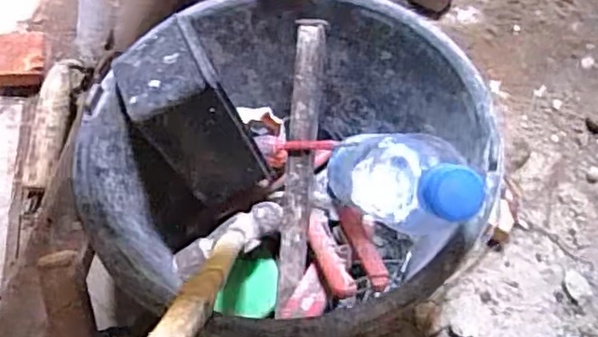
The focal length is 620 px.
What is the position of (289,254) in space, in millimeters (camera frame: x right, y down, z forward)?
(-8, 69, 502)

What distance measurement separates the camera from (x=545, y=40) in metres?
0.690

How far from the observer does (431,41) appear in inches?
17.98

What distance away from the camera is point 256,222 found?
1.605 ft

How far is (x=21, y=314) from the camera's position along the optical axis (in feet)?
1.725

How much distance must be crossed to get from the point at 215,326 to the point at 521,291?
334 mm

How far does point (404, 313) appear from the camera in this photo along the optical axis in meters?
0.556

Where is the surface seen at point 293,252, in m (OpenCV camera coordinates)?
(-0.004, 0.068, 0.503)

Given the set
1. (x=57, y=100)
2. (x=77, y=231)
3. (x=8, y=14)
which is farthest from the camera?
(x=8, y=14)

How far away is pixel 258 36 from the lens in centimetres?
51.5

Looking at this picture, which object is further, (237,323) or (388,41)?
(388,41)

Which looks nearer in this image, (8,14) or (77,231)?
(77,231)

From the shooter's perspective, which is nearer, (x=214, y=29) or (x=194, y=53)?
(x=194, y=53)

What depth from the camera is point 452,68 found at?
17.65 inches

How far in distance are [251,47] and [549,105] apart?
0.331m

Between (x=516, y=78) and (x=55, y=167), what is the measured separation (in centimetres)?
48.2

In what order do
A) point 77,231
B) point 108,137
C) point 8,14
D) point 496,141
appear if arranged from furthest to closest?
point 8,14
point 77,231
point 108,137
point 496,141

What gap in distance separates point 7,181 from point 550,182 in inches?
20.82

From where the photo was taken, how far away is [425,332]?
0.551 metres

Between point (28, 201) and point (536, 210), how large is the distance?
0.491 meters

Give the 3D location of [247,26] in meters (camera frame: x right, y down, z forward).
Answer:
(-0.042, -0.115, 0.503)

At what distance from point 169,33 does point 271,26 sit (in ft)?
0.352

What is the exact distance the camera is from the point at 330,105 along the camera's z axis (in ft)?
1.858
